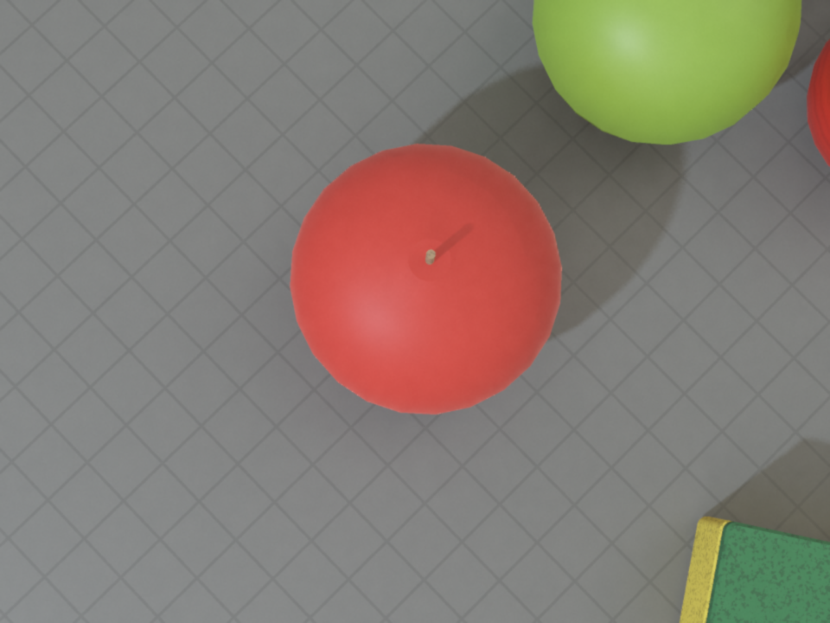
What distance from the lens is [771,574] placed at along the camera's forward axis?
14.80 inches

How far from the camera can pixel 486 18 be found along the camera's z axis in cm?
43.4

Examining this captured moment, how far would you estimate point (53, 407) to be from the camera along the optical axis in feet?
1.36

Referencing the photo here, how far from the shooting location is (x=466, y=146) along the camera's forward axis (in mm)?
428

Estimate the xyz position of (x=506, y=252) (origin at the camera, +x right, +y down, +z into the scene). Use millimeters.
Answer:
(26, -17, 352)

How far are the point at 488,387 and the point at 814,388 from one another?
0.13 metres

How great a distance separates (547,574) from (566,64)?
0.17 metres

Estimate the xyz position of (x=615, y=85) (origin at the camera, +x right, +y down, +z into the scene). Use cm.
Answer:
(6.0, -6.7, 37.2)

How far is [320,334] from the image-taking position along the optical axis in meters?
0.36

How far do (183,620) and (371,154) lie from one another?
167mm

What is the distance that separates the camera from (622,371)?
0.42 meters

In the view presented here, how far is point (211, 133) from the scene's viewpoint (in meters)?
0.43

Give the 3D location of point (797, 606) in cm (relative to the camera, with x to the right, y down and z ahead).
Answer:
(11.5, 8.8, 37.5)

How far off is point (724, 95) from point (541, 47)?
0.193 feet

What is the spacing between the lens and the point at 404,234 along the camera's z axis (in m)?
0.35

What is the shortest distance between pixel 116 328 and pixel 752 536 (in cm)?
21.6

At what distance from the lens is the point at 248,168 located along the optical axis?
42.6 cm

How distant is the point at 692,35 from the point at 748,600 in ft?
0.55
